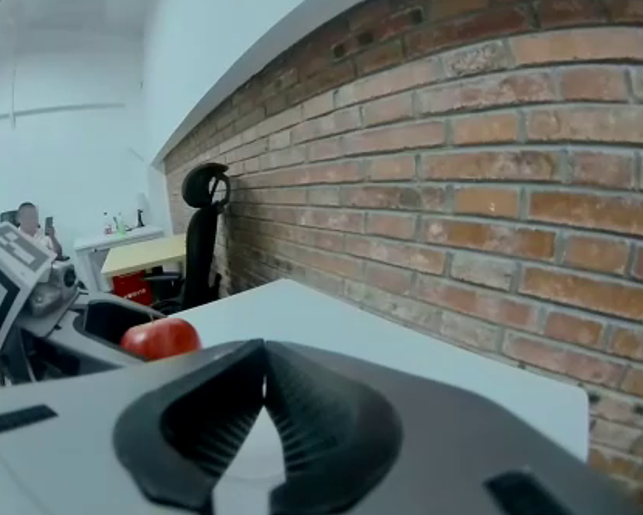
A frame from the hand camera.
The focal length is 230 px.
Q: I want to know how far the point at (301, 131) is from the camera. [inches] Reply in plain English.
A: The distance between the lens and the point at (301, 131) is 22.4in.
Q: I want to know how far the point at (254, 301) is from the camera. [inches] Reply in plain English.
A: The distance between the lens and the point at (254, 301) is 24.4in.
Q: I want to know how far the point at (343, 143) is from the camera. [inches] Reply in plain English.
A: The distance between the lens and the point at (343, 143) is 19.5in.
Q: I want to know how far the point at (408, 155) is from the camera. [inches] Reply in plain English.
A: The distance between the lens and the point at (408, 155) is 16.1in.
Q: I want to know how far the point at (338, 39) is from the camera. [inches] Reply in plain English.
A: The distance between the lens and the point at (338, 39) is 16.0in.
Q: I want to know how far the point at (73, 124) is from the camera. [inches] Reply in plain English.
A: The distance between the lens and the point at (73, 124) is 47.4in.
